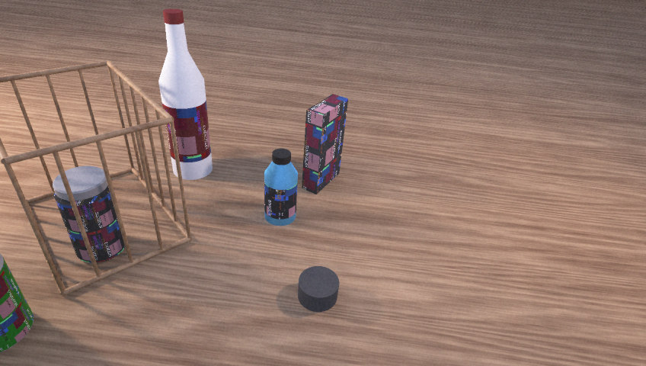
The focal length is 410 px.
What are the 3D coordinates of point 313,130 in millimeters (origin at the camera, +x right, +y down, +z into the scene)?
(-17, -92, 709)

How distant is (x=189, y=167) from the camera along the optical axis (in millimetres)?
772

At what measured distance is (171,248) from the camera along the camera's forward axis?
0.632 m

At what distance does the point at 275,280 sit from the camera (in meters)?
0.601

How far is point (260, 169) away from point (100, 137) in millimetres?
383

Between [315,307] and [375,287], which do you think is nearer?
[315,307]

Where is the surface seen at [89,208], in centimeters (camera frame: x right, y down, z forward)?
(-31.2, 3.4, 54.3)

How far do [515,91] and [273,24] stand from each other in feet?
3.315

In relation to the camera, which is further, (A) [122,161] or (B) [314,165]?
(A) [122,161]

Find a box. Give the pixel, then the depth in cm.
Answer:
[324, 142], 72.5 cm

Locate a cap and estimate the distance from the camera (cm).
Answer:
(318, 288), 55.7 cm

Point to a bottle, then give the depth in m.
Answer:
(280, 189), 0.655 m

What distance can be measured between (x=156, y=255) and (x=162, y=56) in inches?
36.03

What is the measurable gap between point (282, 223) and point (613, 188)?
0.726 m

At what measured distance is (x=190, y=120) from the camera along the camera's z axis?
0.719 metres

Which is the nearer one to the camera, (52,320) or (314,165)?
(52,320)

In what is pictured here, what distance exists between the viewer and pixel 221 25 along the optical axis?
1.669 meters

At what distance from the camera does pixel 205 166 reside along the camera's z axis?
2.592ft

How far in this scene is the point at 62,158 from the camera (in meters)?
0.812

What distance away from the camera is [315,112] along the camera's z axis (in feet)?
2.266
